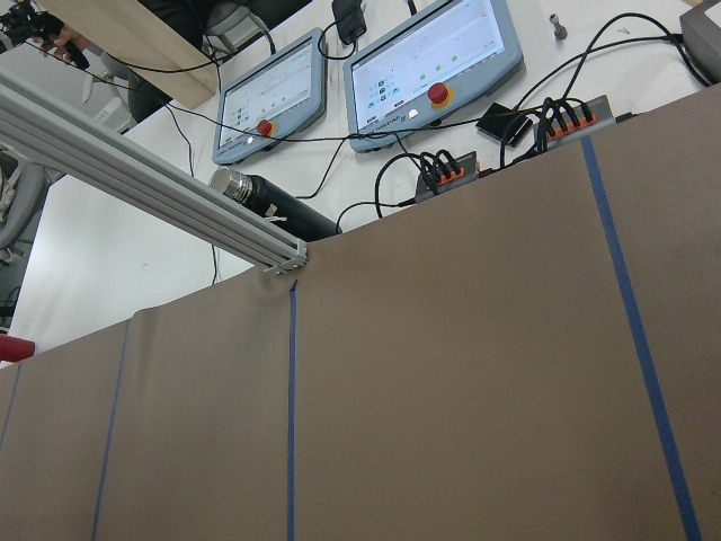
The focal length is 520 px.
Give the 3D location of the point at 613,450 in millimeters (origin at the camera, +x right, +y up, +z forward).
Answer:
(207, -149, 428)

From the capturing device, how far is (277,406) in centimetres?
65.7

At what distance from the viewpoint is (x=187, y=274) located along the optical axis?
41.81 inches

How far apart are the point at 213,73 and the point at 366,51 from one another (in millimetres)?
488

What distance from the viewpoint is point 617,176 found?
0.504m

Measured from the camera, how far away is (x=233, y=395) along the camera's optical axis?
0.711 m

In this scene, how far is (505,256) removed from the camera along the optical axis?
1.788ft

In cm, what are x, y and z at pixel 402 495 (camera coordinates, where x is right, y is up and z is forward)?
(4.1, -22.7, 52.1)

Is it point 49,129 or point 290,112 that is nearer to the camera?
point 49,129

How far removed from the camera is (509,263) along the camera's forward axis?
0.539 meters

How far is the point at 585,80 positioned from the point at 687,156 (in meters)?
0.252

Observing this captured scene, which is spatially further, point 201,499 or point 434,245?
point 201,499

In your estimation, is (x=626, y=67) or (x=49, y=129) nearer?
(x=49, y=129)

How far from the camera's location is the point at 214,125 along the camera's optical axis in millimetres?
1206

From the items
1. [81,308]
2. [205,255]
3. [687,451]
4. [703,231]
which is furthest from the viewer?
[81,308]

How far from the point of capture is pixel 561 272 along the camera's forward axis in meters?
0.504

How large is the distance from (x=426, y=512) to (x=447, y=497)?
0.027 m

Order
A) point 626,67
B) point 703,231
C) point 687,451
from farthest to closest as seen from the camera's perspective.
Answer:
point 626,67
point 703,231
point 687,451

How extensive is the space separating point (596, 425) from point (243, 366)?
456mm

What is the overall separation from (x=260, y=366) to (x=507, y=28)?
587 millimetres

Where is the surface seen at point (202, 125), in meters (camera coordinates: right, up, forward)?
(-0.381, 0.341, 1.242)

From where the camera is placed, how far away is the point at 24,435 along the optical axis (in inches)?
39.92

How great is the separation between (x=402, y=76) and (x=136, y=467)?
733mm
